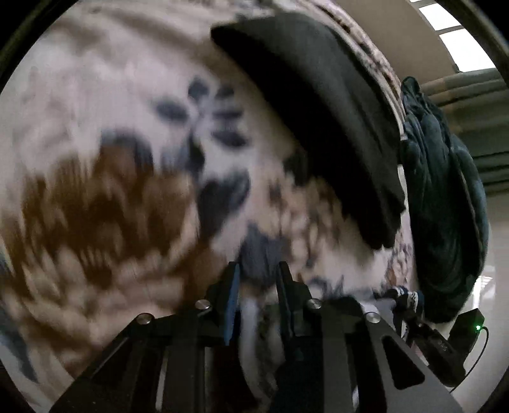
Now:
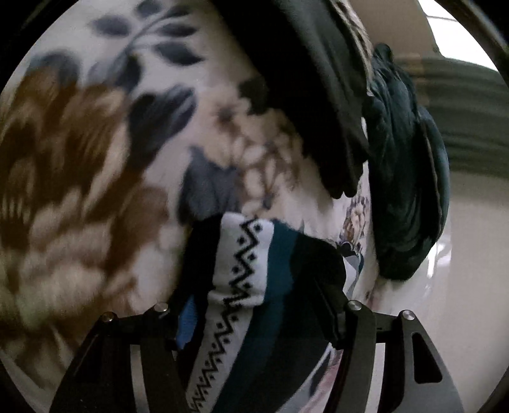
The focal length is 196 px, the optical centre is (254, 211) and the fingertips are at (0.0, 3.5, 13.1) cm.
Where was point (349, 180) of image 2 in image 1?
[387, 234]
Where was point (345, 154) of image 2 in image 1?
[380, 211]
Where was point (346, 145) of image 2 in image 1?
[381, 203]
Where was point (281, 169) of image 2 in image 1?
[323, 233]
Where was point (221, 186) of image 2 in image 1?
[271, 252]
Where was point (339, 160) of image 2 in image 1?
[376, 218]
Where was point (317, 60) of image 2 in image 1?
[347, 125]
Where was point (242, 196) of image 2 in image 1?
[289, 259]
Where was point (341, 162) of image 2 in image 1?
[378, 219]
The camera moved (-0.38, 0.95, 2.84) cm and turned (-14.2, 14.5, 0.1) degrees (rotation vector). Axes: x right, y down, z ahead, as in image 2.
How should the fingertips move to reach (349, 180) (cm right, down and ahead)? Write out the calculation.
Same point in image 1: (387, 234)
Lens distortion: too large to triangulate
Depth by eye ≈ 20.5 cm
Right of the camera ≈ 10.9 cm
Down from the camera ≈ -3.6 cm
Offset = (right, down, depth) − fingertips = (10.9, -3.6, 20.5) − (0.0, 3.5, 13.1) = (10.9, -7.1, 7.4) cm
Between the fingers? no
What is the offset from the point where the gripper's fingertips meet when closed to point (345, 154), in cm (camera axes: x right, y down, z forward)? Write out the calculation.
Same point in image 1: (380, 211)
Lens distortion: too large to triangulate
Depth by eye ≈ 17.1 cm
Right of the camera ≈ 8.8 cm
Down from the camera ≈ -5.6 cm
Offset = (right, down, depth) − fingertips = (8.8, -5.6, 17.1) − (0.0, 3.5, 13.1) = (8.8, -9.1, 4.0) cm
Between the fingers? no
